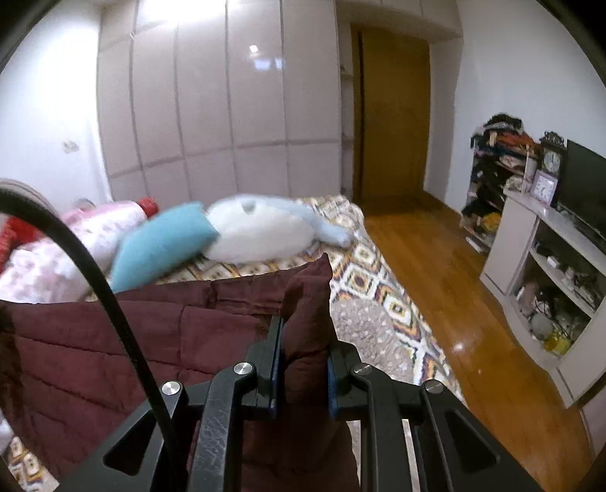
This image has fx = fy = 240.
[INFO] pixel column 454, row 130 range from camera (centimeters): 189.9
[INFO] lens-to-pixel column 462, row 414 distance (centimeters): 4.4
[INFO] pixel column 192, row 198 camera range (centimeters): 181.7
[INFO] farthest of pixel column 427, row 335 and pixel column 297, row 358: pixel column 427, row 335
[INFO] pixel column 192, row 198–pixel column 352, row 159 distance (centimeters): 161.4
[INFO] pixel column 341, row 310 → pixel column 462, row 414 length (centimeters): 50.8
